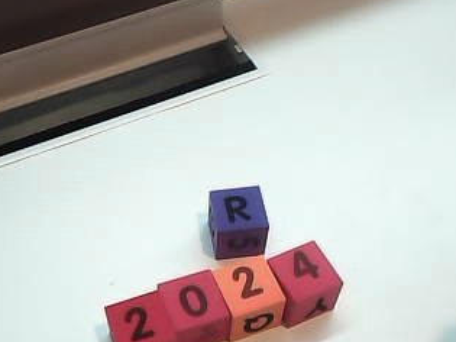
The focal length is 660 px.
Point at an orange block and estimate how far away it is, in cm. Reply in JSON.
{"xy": [248, 284], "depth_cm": 58.0}
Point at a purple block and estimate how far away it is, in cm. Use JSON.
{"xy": [238, 223], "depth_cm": 61.9}
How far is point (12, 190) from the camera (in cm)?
71.4
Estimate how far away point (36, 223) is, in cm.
68.7
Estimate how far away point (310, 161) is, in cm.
72.7
